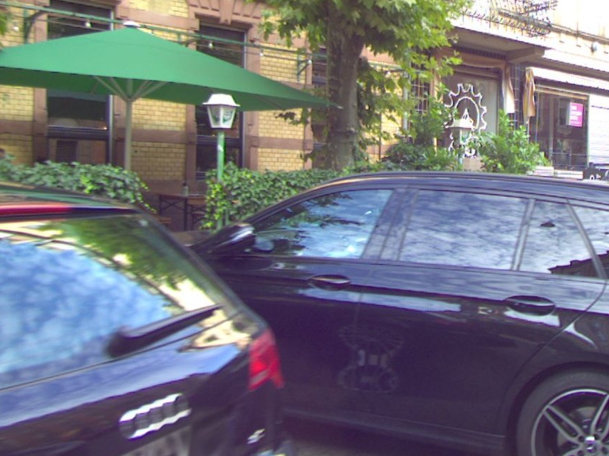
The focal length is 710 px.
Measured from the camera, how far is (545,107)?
21.3 meters

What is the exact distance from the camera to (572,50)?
17.9 m

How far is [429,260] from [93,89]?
28.8 ft

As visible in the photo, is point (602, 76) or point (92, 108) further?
point (602, 76)

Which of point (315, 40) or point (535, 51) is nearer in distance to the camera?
point (315, 40)

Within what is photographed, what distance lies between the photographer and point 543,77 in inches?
673

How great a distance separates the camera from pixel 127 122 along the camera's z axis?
385 inches

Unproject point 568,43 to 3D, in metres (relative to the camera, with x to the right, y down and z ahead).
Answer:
(6.93, -4.67, 17.75)

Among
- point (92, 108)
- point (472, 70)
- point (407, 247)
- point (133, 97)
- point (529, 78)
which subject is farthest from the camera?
point (529, 78)

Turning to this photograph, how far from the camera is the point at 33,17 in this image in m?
10.4

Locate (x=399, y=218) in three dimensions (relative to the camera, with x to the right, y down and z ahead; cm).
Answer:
(48, -5, 354)

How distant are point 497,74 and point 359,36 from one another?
7.07 m

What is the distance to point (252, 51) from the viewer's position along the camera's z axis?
41.7ft

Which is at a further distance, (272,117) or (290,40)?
(272,117)

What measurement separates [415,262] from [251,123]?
9725mm

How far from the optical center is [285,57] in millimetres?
13140

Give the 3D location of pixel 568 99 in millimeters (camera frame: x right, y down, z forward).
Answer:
(8024, -3743, 20600)

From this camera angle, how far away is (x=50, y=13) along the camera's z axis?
1108 centimetres

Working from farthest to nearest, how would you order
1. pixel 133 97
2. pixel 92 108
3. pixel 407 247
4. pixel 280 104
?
1. pixel 92 108
2. pixel 280 104
3. pixel 133 97
4. pixel 407 247

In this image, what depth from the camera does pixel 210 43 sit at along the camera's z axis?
12.2 m

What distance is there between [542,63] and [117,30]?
37.9 ft

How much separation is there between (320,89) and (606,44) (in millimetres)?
11462

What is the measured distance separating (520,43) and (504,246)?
478 inches
